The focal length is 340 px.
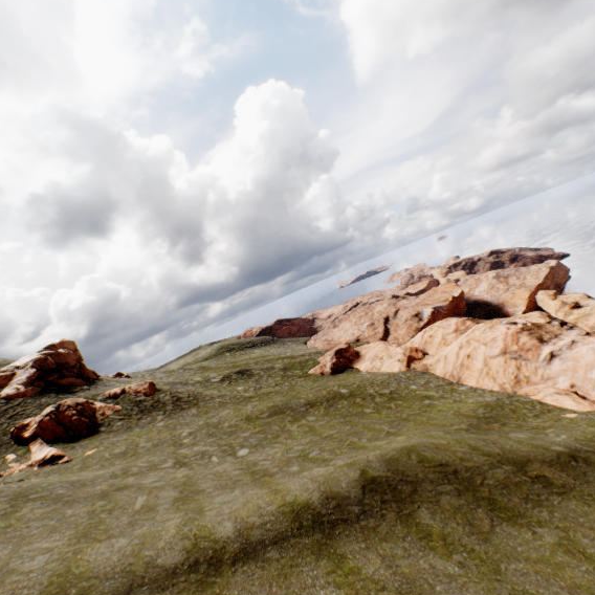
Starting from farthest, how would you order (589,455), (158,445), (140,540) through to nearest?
1. (158,445)
2. (589,455)
3. (140,540)

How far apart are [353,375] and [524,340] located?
21.2 metres

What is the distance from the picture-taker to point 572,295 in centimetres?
6570

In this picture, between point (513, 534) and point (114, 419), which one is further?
point (114, 419)

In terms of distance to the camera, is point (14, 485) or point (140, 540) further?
point (14, 485)

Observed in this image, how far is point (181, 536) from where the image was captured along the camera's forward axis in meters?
10.5

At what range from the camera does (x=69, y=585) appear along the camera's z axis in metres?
8.67

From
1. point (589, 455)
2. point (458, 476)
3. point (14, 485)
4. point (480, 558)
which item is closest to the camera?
point (480, 558)

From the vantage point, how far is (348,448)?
20.0 m

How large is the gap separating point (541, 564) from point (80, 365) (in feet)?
161

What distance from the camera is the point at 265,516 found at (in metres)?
11.3

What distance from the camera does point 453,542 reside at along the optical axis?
10.5 metres

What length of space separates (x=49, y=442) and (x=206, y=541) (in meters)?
26.9

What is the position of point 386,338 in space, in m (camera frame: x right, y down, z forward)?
(18.16, 8.64, 68.68)

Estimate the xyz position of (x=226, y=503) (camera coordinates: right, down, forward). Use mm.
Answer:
(-2602, 7633, 12600)

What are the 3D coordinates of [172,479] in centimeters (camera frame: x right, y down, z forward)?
(-649, 948, 1770)

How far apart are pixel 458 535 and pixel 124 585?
965 cm

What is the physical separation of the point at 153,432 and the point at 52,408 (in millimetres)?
10106

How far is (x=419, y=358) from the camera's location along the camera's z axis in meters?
44.6

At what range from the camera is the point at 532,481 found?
532 inches

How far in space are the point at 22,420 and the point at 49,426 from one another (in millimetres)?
4023

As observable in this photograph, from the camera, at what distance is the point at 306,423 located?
28.2 meters

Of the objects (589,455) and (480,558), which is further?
(589,455)
